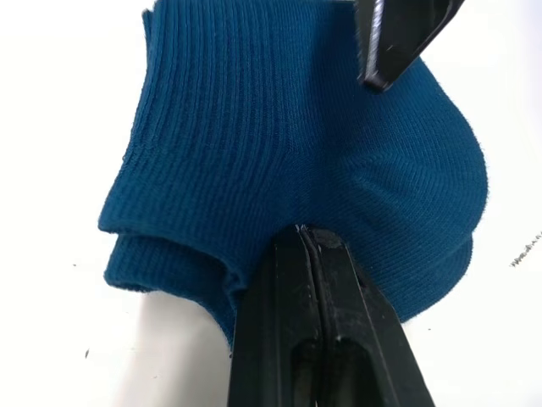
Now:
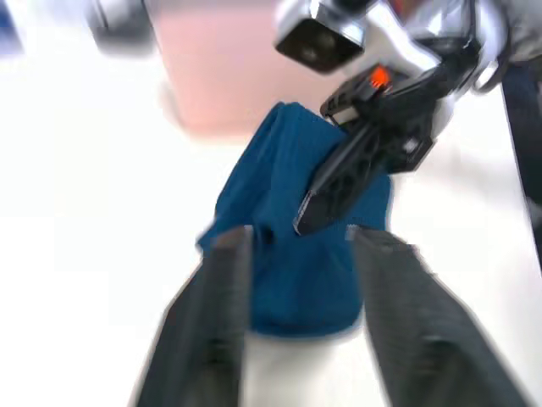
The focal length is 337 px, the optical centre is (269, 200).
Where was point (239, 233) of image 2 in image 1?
on the gripper
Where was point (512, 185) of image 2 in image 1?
out of view
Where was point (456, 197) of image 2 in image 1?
out of view
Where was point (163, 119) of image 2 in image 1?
out of view
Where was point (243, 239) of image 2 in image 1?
on the gripper
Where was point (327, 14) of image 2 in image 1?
out of view
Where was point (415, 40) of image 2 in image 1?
out of view
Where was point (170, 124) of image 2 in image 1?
out of view
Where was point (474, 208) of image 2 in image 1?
out of view
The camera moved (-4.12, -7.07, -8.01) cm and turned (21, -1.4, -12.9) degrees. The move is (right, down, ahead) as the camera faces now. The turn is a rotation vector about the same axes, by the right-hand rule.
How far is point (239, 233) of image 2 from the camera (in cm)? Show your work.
Match in image 1: it moves with the camera, so can't triangulate
Depth by eye ~ 8.9 cm
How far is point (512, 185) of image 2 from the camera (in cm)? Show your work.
Match in image 1: out of view, so can't triangulate
Depth by eye ~ 33.3 cm
